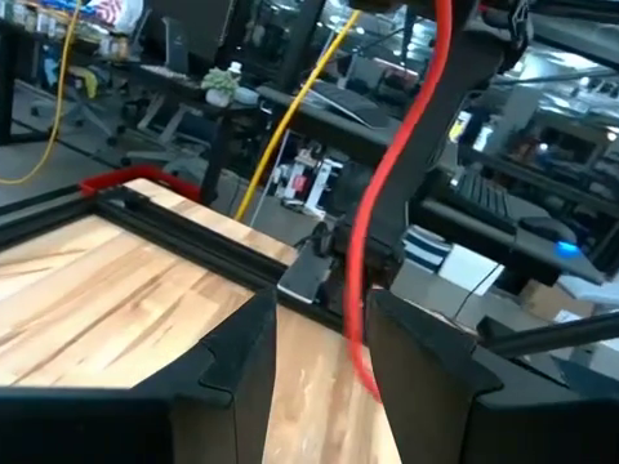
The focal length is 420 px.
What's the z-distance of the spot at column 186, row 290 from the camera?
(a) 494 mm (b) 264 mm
(a)
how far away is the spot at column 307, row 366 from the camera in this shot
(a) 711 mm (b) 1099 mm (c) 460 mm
(c)
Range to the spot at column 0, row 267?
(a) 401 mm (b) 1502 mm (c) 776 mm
(a)
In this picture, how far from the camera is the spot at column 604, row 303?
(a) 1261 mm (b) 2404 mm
(a)
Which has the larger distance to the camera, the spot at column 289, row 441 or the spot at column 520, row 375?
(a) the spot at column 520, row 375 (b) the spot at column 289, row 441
(b)
